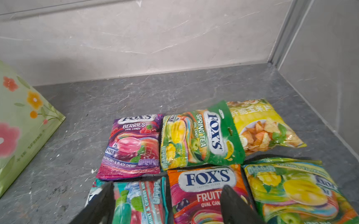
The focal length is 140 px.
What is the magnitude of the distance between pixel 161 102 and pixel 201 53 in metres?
0.23

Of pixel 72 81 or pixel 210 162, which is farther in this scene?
pixel 72 81

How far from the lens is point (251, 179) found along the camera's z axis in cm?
25.0

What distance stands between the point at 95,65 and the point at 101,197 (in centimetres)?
55.6

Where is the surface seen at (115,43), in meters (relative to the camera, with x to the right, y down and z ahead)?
(-0.222, -0.222, 0.461)

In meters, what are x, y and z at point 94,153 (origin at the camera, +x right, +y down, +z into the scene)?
(-0.200, 0.093, 0.316)

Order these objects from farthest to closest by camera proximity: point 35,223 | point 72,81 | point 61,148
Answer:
point 72,81 > point 61,148 > point 35,223

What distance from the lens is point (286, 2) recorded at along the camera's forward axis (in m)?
0.43

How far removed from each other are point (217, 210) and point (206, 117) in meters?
0.15

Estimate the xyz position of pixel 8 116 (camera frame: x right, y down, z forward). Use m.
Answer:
(-0.341, 0.009, 0.251)

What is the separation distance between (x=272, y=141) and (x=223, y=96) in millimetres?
174

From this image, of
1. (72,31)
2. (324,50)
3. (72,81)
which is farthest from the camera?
(72,81)

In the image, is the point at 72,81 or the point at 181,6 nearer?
the point at 181,6

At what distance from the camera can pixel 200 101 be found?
408 millimetres

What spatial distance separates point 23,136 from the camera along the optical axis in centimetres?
27.6

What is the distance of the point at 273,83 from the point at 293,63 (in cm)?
11.6

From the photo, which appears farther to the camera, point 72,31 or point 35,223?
point 72,31

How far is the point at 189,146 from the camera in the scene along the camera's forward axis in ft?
0.89

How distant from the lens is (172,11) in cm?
41.6

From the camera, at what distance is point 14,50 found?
1.479ft

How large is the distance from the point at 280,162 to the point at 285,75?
372 millimetres

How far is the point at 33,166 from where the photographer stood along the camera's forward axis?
0.30 metres

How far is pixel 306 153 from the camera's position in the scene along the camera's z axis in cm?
30.0
